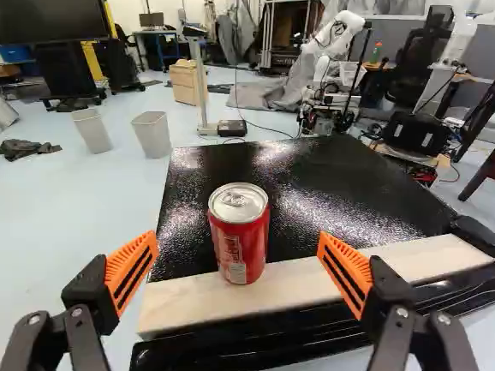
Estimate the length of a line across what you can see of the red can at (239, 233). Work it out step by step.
Actual size ≈ 5.2 cm
Edges: (211, 233), (267, 233)
Size in pixels = 267 − 211 = 56 px
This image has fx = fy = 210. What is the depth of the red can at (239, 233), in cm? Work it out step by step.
Depth = focal length × actual size / size in pixels = 210 × 5.2 / 56 = 19.5 cm
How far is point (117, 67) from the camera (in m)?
3.859
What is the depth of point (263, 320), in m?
0.210
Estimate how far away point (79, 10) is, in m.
2.495
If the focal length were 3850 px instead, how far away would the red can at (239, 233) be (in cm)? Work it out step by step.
Depth = focal length × actual size / size in pixels = 3850 × 5.2 / 56 = 357.5 cm
